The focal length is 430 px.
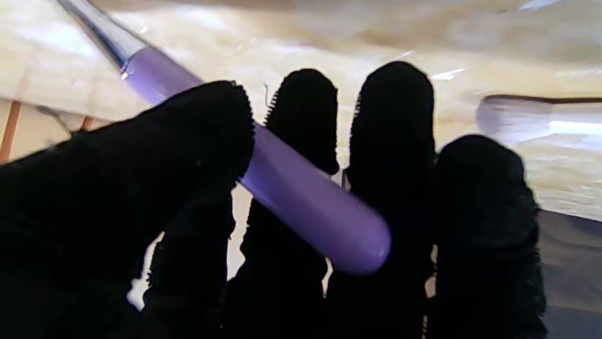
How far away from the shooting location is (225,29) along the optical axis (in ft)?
0.50

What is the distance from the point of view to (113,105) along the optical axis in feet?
1.22

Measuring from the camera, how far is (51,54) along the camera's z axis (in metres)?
0.23

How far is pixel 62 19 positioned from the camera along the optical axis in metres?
0.17

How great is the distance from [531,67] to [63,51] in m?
0.22

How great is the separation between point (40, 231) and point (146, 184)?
0.056 feet

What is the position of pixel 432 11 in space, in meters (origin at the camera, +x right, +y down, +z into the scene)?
(0.034, -0.041, 0.116)

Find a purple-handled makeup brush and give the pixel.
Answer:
[260, 157]

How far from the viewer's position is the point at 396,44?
138 millimetres

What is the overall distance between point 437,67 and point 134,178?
0.12m

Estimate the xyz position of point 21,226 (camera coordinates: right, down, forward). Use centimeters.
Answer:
(-3.9, 0.8, 5.6)

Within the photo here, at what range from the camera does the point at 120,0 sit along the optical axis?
14.1 cm

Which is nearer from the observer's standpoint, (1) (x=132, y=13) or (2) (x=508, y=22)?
(2) (x=508, y=22)

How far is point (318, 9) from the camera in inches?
4.91

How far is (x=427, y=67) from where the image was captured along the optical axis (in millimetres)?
153

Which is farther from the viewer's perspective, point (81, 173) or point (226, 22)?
point (226, 22)

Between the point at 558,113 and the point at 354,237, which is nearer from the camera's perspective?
the point at 354,237
